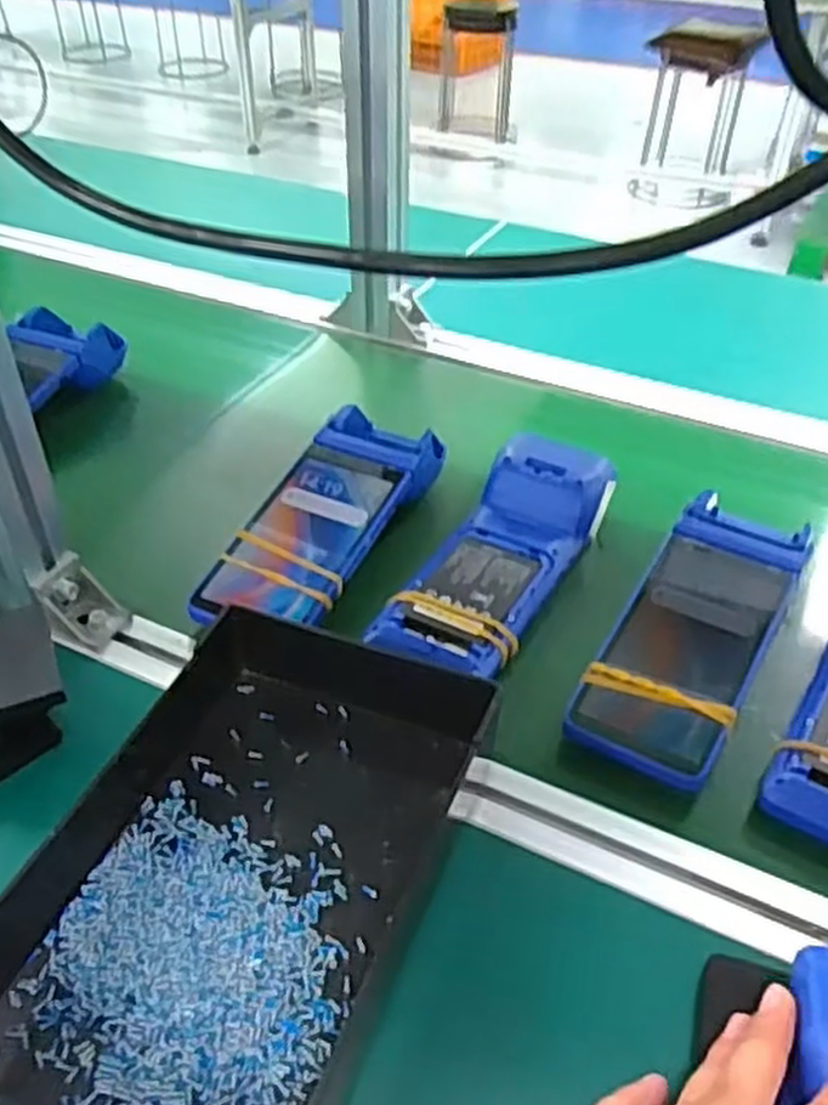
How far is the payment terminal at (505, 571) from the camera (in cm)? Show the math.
Edge pixels: (586, 451), (425, 663)
Actual size ≈ 17.3 cm
Size in pixels = √((586 − 425)² + (663 − 451)²) = 266 px
Focal length ≈ 900 px
Depth = focal length × actual size ÷ size in pixels = 900 × 17.3 ÷ 266 = 58.5 cm
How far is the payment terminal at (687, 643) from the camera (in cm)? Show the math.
Edge pixels: (743, 519), (624, 768)
Actual size ≈ 16.5 cm
Size in pixels = √((743 − 624)² + (768 − 519)²) = 276 px
Depth = focal length × actual size ÷ size in pixels = 900 × 16.5 ÷ 276 = 53.8 cm
